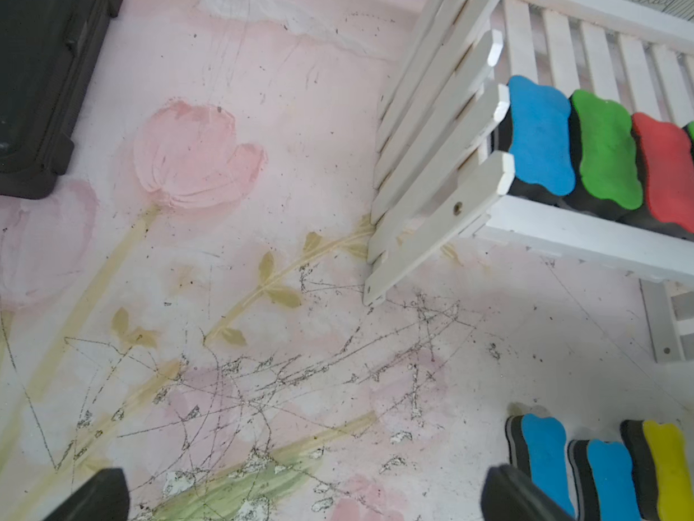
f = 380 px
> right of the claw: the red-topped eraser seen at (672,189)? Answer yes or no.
Yes
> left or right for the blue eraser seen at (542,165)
Right
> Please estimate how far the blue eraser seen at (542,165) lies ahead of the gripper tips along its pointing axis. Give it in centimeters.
13.3 centimeters
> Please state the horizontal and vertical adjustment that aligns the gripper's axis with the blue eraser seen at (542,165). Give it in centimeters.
12.1 centimeters to the right, 4.8 centimeters up
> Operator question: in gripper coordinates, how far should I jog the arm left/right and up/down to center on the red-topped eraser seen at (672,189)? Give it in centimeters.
19.8 centimeters to the right, 3.5 centimeters up
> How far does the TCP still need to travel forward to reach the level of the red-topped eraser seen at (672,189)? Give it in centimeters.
13.8 centimeters
